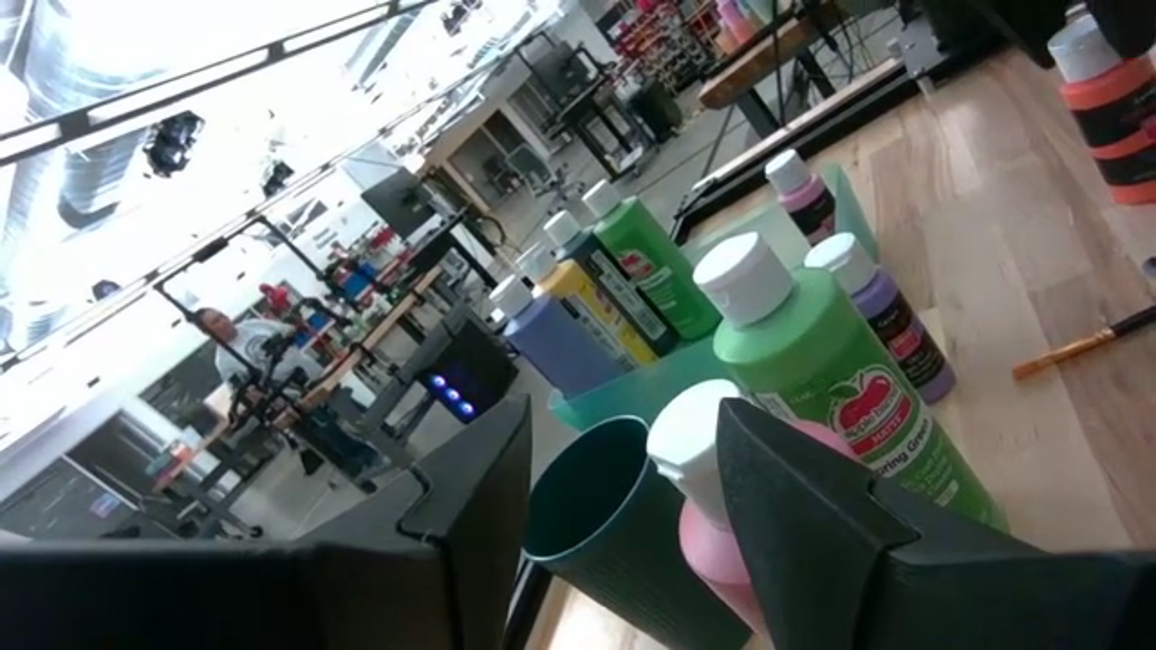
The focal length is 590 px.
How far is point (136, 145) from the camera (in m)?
3.286
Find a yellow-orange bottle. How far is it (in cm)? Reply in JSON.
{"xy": [560, 278], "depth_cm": 47.9}
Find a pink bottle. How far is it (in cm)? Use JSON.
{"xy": [680, 443], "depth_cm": 13.1}
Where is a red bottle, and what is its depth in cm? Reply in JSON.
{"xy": [1109, 89], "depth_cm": 28.2}
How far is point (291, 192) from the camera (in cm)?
392.0
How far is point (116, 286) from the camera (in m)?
3.525
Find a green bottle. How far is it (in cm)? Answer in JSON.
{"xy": [627, 232], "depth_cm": 49.7}
